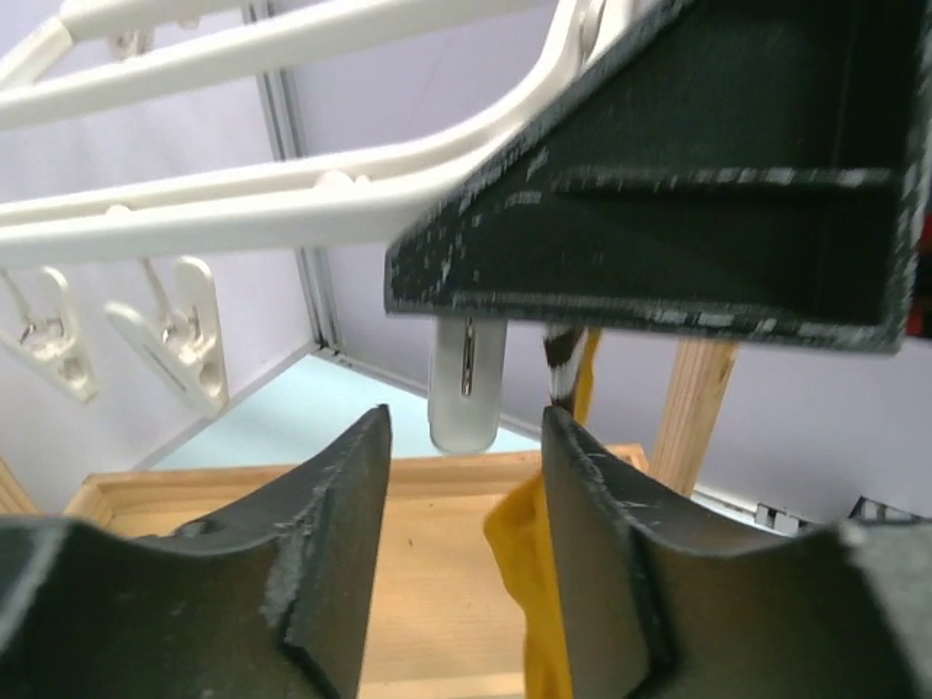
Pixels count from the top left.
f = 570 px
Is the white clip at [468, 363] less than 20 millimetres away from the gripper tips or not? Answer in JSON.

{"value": false}

